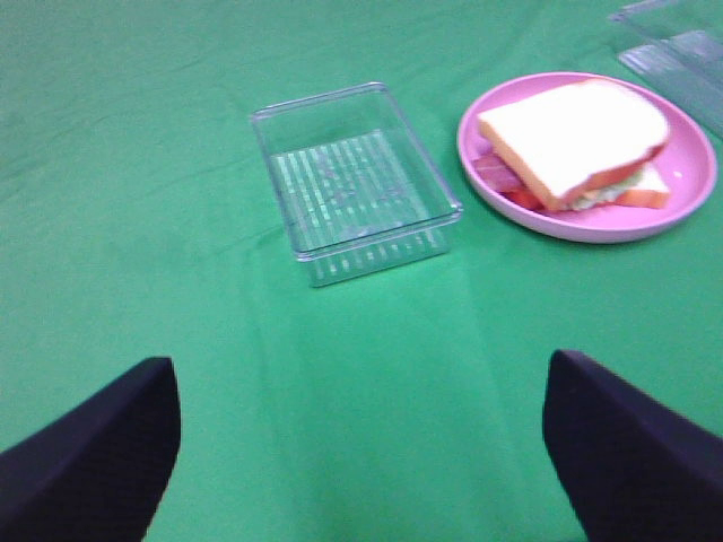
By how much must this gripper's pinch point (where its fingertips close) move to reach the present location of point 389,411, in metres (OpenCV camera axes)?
(0.020, 0.079, 0.254)

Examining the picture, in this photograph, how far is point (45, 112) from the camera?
0.623 meters

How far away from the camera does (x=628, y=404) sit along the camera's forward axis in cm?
9.3

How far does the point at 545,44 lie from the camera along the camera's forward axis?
0.655 metres

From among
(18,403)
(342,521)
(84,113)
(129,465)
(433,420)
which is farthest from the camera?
(84,113)

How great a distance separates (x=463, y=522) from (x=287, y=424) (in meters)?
0.125

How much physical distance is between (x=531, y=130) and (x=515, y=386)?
22.1 cm

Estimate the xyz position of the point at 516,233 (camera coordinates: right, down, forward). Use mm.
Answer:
(133, -11, 470)

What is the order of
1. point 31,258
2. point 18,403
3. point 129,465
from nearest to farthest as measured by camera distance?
point 129,465 < point 18,403 < point 31,258

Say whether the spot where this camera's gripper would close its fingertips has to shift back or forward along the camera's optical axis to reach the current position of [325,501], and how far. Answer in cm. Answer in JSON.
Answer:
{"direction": "forward", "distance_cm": 22.0}

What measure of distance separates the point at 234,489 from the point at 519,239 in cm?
28.7

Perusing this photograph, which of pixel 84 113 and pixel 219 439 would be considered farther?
pixel 84 113

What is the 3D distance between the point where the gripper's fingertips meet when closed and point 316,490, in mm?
255

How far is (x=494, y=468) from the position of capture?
1.142 ft

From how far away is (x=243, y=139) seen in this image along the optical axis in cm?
57.3

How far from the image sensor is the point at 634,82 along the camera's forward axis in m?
0.593

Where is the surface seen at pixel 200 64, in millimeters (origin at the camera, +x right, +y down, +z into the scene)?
(-189, -217, 670)

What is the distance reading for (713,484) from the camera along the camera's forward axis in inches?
2.76

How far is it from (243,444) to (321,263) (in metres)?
0.143

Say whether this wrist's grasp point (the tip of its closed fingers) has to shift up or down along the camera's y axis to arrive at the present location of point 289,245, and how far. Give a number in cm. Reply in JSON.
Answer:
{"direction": "up", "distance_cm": 3.2}

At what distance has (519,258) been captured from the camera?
453 millimetres

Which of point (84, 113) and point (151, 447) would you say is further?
point (84, 113)

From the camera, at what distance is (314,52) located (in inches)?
26.53

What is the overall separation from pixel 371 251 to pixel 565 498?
0.689 feet

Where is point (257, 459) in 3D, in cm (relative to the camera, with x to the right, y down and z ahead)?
(-6.6, 13.7, 36.0)

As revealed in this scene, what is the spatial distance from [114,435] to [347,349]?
0.320m

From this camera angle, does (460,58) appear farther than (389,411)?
Yes
